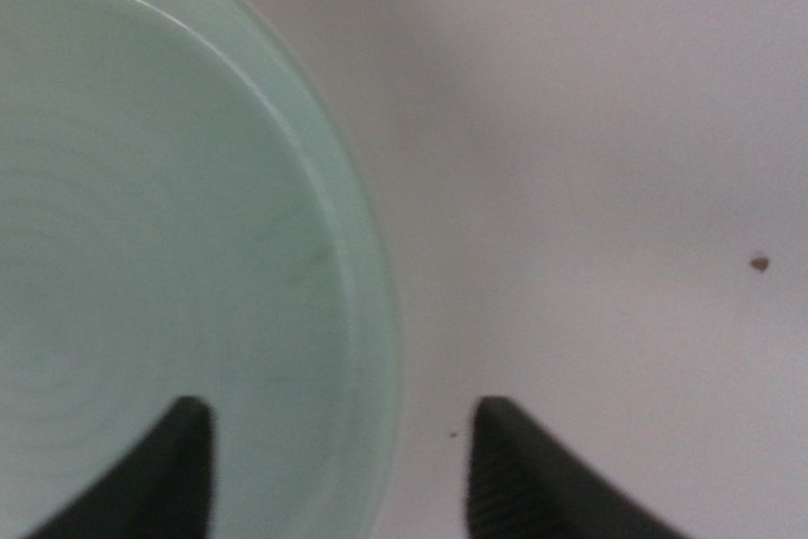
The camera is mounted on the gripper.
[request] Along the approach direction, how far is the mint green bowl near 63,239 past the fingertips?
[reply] 0.085 meters
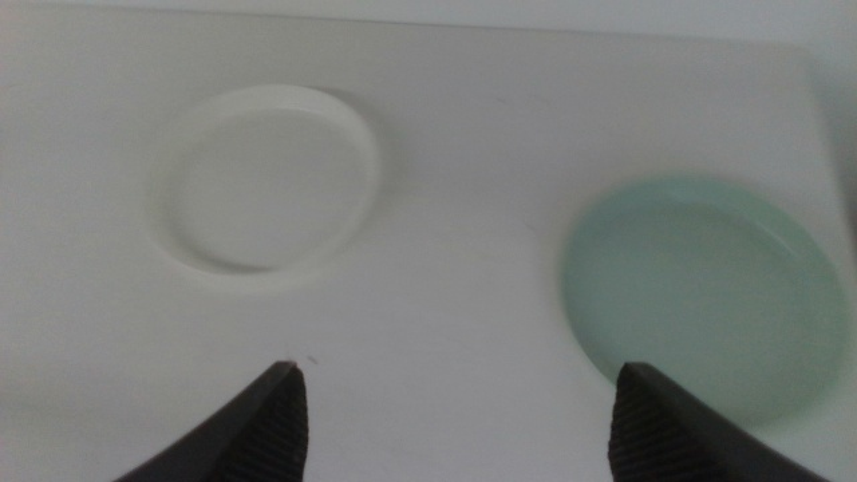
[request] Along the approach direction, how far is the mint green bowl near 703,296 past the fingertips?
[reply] 0.279 meters
